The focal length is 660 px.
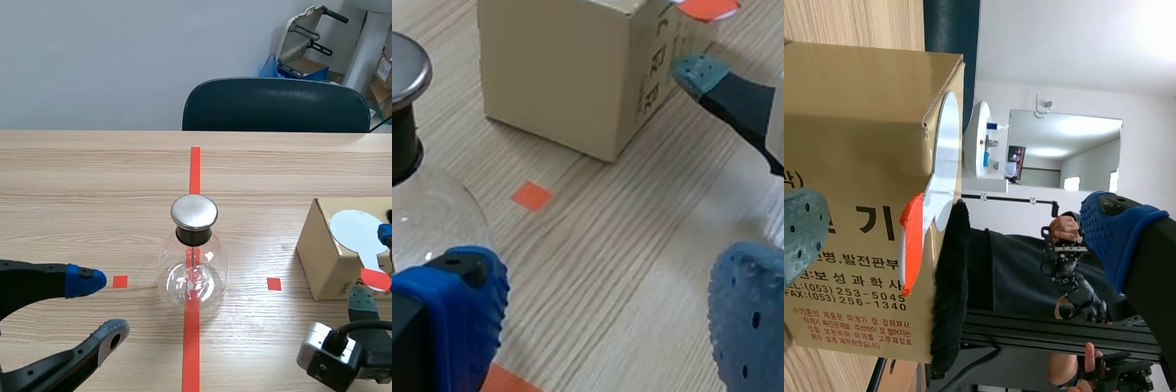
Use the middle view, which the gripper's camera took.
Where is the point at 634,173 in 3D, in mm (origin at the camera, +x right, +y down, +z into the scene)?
(28, -13, 411)

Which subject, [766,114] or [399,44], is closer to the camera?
[399,44]

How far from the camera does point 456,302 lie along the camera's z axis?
0.378ft

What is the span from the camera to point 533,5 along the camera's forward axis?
1.230 ft

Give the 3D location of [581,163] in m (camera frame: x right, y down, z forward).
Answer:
(-0.004, -0.020, 0.414)

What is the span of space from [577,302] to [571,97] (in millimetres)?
128

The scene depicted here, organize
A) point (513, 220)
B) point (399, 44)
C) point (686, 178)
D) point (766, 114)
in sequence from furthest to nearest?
point (686, 178) > point (513, 220) > point (766, 114) > point (399, 44)

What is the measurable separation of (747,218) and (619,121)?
9.4 centimetres

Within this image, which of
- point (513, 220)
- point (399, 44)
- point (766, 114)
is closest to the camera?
point (399, 44)

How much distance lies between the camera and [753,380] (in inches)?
5.10

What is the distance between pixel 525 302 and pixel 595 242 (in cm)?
5.7

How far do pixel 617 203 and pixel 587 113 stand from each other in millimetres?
57

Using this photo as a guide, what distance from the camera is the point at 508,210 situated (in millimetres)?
382

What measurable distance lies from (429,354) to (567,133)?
310 millimetres

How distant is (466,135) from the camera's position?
1.404 ft

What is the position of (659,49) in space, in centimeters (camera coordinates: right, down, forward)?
(4.2, -8.7, 40.3)

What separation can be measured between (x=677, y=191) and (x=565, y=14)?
122mm

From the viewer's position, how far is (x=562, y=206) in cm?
38.7

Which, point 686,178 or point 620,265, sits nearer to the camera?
point 620,265

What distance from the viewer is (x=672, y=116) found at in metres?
0.45

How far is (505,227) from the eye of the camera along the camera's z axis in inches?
14.64

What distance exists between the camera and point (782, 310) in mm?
118
